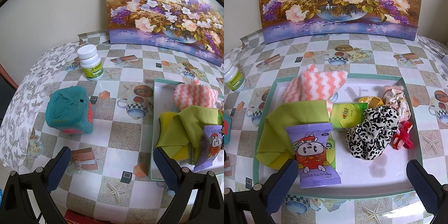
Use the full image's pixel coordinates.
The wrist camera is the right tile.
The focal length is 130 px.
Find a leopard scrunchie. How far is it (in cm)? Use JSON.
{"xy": [372, 133], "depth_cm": 17.1}
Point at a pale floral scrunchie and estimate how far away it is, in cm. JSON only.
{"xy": [399, 99], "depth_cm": 22.9}
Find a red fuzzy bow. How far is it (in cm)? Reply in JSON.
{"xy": [403, 139], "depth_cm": 20.8}
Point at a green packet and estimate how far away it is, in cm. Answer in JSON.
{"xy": [349, 116], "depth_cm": 21.0}
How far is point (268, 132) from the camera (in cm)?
17.8
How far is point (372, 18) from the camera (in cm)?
33.3
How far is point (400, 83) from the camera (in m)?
0.270
